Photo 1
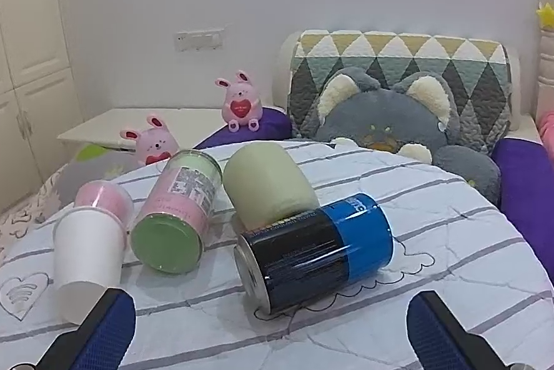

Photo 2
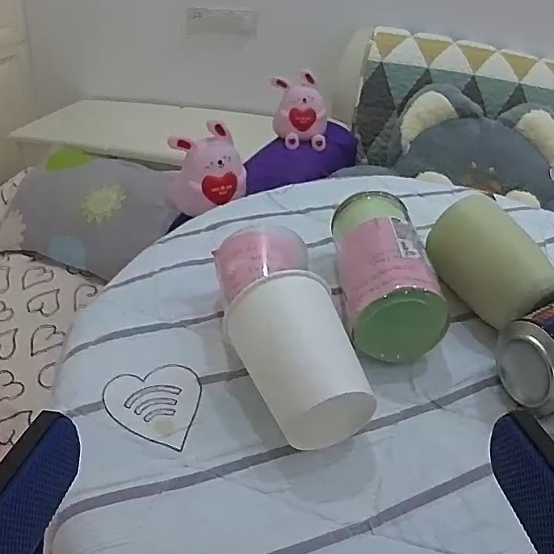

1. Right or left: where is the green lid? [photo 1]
Left
